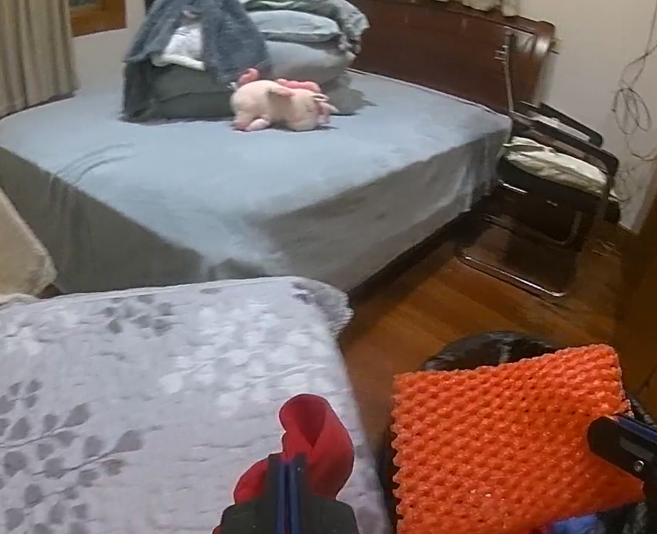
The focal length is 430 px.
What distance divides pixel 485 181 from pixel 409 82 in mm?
939

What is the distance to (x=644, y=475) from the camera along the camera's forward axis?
0.136m

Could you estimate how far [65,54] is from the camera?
195.3 cm

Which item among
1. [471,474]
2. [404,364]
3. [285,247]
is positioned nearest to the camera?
[471,474]

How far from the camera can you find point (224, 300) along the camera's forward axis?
0.495m

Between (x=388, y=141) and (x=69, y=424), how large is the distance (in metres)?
1.158

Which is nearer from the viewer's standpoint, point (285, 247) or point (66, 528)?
point (66, 528)

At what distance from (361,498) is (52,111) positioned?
194.2 cm

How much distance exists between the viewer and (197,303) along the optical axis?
48.5cm

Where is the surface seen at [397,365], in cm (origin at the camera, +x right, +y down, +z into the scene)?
(19.1, 26.2, 113.5)

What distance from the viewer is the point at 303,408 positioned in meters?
0.151

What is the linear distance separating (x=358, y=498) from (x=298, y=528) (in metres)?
0.262

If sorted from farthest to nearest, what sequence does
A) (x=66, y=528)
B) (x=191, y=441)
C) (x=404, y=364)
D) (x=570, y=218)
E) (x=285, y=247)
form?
(x=570, y=218), (x=404, y=364), (x=285, y=247), (x=191, y=441), (x=66, y=528)

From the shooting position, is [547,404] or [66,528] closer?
[547,404]

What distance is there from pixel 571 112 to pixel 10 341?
8.140 feet

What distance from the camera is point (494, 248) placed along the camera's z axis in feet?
5.811

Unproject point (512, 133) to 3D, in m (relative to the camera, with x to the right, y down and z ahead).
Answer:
(0.655, -0.500, 1.388)

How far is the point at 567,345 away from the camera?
130.3 cm

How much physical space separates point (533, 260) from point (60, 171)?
178.4cm

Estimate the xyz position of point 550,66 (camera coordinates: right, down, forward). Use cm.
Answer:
(120.2, -114.3, 193.5)

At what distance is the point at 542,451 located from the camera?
186mm

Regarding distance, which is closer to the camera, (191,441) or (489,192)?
(191,441)

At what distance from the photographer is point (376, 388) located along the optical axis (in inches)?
41.62
